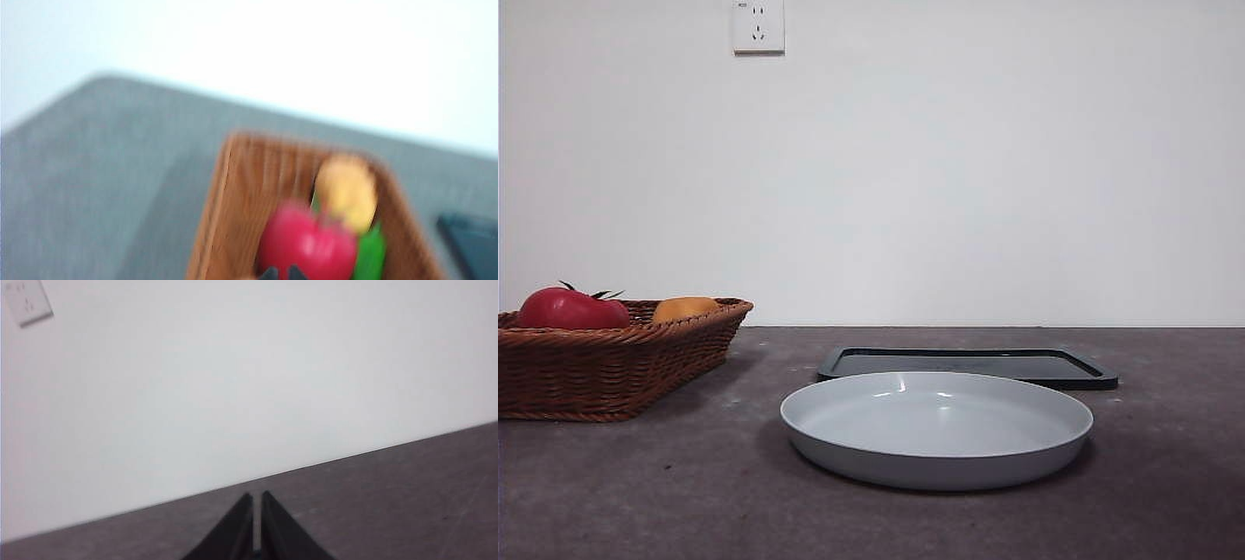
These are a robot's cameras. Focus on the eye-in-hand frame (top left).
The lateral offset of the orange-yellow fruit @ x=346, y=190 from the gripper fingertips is 65 millimetres to the right.
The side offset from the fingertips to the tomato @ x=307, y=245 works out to 17 millimetres to the right.
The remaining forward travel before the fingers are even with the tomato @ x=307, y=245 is 153 millimetres.
